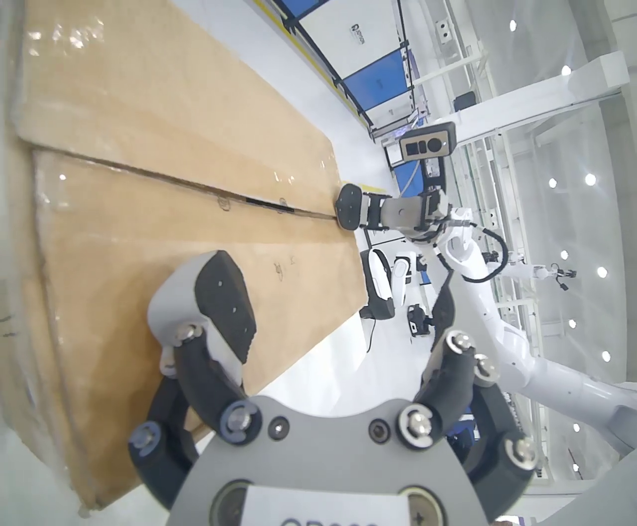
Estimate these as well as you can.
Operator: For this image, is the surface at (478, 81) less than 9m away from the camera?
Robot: yes
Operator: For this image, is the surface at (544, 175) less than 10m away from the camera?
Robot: yes
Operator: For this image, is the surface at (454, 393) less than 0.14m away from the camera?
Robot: yes
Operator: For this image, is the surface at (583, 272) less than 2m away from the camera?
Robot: no
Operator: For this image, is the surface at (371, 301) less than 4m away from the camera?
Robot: yes
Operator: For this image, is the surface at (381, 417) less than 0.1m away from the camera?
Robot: yes
